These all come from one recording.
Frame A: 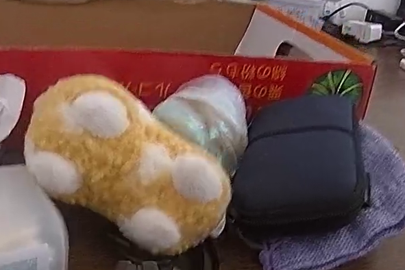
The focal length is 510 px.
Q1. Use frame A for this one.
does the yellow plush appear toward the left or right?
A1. left

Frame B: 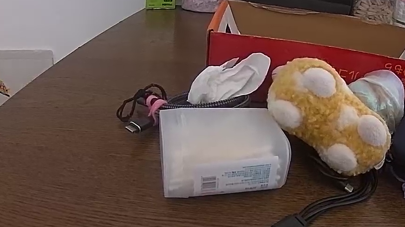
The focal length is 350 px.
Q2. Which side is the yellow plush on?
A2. right

